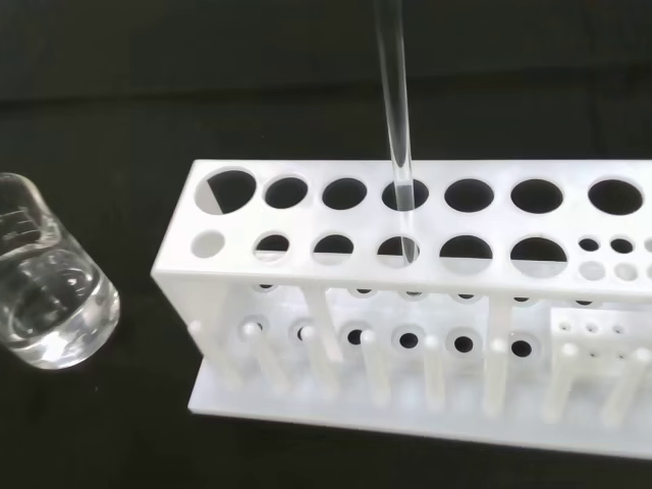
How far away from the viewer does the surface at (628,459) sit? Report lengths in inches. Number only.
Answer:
11.2
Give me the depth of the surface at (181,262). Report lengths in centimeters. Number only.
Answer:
28.1
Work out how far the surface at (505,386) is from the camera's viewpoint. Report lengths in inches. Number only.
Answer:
12.1
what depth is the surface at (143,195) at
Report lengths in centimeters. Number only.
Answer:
43.6
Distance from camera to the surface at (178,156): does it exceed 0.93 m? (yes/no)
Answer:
No.
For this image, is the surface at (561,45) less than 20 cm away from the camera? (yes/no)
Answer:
No.
